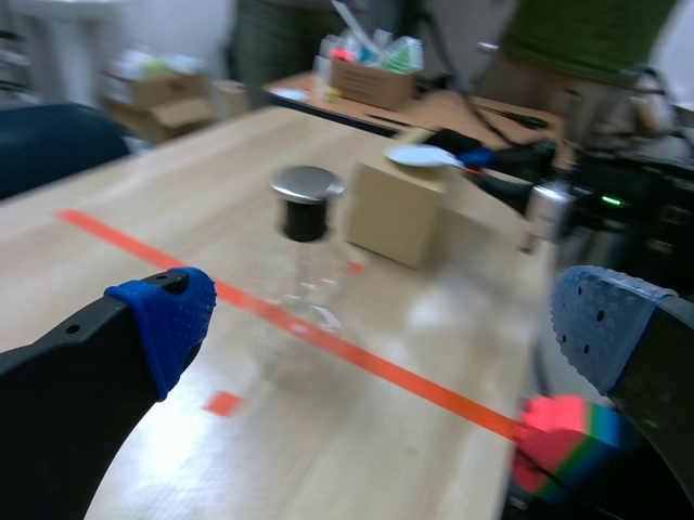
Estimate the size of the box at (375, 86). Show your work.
True span ≈ 20.0 cm
Endpoints: (332, 79), (415, 93)
Span in pixels = √((415 − 332)² + (93 − 79)²) = 84 px
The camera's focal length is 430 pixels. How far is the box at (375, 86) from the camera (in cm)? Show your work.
Depth = focal length × true span / span in pixels = 430 × 20.0 / 84 = 102.4 cm
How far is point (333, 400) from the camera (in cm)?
34.3
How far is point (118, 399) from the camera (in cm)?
8.1
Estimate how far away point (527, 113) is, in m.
1.132
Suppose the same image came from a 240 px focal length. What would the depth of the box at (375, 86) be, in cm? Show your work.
Depth = focal length × true span / span in pixels = 240 × 20.0 / 84 = 57.1 cm
